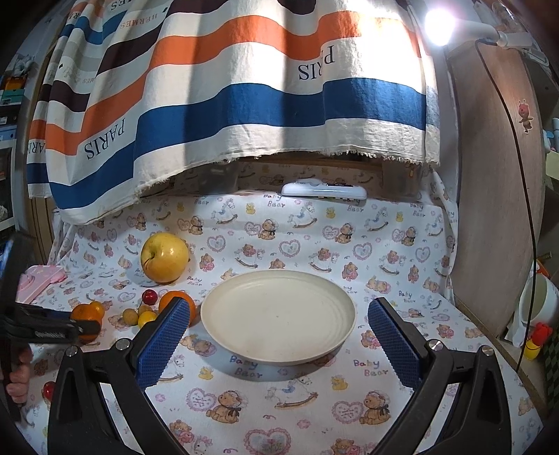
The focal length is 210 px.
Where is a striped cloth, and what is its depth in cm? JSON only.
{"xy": [244, 105], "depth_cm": 25.4}
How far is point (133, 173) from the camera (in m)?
0.259
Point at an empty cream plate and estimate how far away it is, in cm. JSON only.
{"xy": [266, 335], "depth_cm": 23.6}
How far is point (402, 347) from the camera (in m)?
0.067
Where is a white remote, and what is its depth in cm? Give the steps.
Location: (323, 189)
Edge pixels: (282, 186), (366, 191)
Size in pixels = √((366 − 282)² + (191 − 186)²) = 84 px
Physical size ≈ 13.8 cm
Distance = focal length × physical size ÷ size in pixels = 210 × 13.8 ÷ 84 = 34.5 cm
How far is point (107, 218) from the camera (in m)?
0.372
